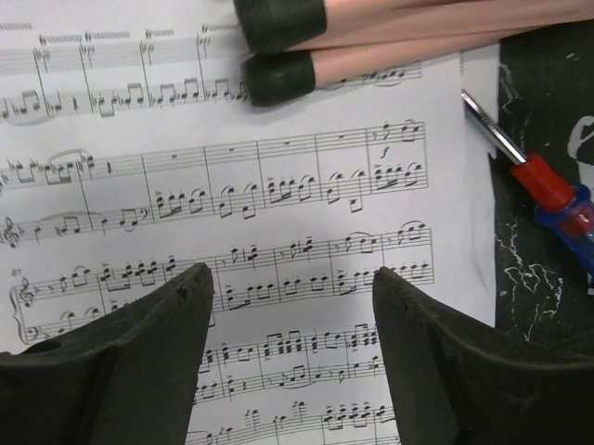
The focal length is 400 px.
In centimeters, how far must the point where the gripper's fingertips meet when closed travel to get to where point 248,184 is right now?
4.2

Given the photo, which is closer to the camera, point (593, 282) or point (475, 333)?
point (475, 333)

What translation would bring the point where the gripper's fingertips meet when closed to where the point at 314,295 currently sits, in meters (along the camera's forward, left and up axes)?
(0.027, -0.010, -0.013)

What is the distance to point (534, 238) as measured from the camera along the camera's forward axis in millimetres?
190

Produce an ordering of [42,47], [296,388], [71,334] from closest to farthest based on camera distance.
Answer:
[71,334] < [42,47] < [296,388]

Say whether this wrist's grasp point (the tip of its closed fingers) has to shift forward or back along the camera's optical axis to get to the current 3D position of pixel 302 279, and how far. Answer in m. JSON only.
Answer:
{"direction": "forward", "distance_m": 0.025}

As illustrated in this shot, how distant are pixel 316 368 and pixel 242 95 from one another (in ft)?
0.405

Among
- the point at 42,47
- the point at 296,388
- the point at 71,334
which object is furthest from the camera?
the point at 296,388

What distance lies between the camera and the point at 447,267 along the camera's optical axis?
182mm

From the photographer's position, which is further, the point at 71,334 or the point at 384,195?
the point at 384,195

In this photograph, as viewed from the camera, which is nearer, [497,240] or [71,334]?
[71,334]

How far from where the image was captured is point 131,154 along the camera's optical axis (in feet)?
0.510

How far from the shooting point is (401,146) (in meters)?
0.169

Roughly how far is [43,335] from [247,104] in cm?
12.5

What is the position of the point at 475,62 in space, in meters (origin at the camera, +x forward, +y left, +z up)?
(0.168, -0.075, 0.067)

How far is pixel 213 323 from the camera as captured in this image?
0.568ft

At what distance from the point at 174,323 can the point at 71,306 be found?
0.083 metres

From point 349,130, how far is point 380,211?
37 millimetres

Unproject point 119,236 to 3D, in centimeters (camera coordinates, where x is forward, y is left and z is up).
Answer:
(16.0, 7.1, -0.6)

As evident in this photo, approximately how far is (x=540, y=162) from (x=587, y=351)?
0.114 m

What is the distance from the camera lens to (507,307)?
19.5cm

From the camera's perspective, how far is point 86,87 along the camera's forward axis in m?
0.149

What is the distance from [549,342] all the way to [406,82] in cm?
15.2

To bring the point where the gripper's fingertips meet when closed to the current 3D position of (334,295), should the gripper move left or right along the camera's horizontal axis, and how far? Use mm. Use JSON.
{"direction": "right", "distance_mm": 19}

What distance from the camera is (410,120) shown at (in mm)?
167

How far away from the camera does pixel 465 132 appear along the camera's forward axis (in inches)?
6.77

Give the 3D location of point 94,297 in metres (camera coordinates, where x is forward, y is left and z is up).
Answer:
(0.163, 0.083, -0.031)
